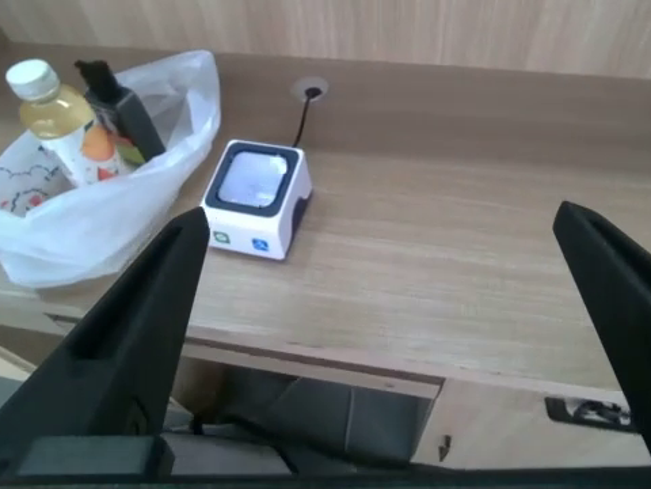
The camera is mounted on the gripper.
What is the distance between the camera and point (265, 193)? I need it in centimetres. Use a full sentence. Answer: The estimated depth of point (265, 193) from the camera is 46.3 centimetres.
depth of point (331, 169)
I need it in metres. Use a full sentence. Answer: The camera is separated from point (331, 169) by 0.553 metres.
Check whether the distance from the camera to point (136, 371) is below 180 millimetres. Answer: yes
